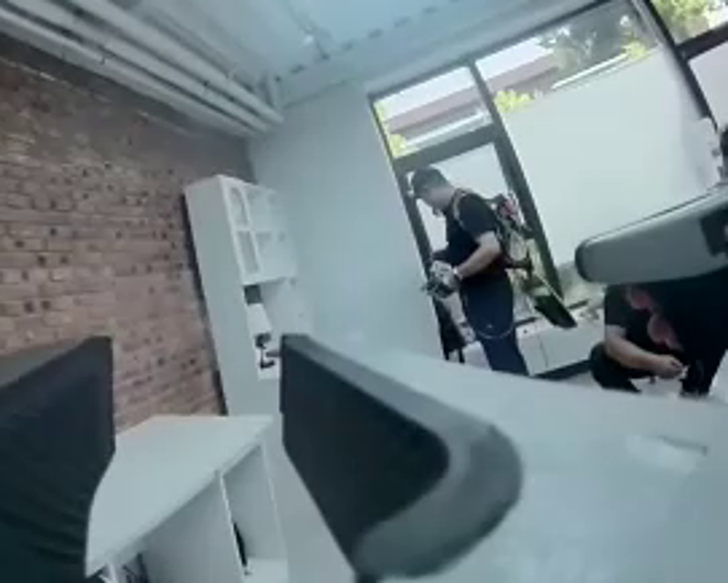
Seen from the camera, the point at 444,1 lies at a depth of 267 cm.
Of the point at 503,114 and the point at 12,81, the camera is farther from the point at 503,114.
Of the point at 181,221 and the point at 127,116, the lower depth value goes to the point at 127,116.
Measured from the camera, the farther of the point at 474,178 and the point at 479,334 is the point at 474,178.
The distance separating the point at 127,116 and the point at 503,114 is roughly 281 cm.
The point at 181,221 lies at a distance from the point at 479,334 of about 178 cm.
A straight line from the point at 12,81 to the point at 474,178 would be 318 cm long.
